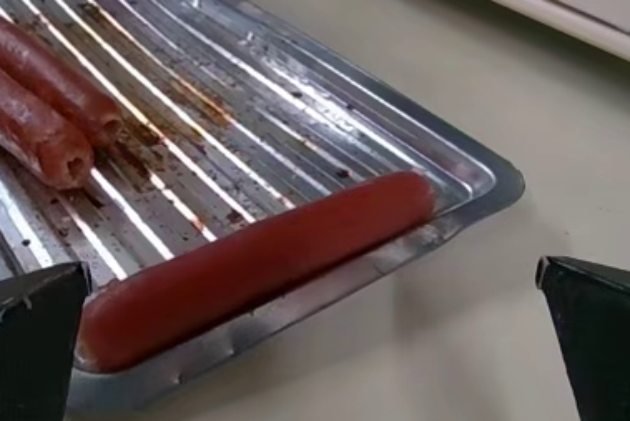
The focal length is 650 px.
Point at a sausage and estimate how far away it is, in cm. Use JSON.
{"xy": [143, 315], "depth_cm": 12.5}
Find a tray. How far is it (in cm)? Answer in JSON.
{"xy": [255, 123], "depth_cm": 21.7}
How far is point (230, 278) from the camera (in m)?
0.135
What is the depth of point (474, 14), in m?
0.340
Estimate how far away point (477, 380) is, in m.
0.145
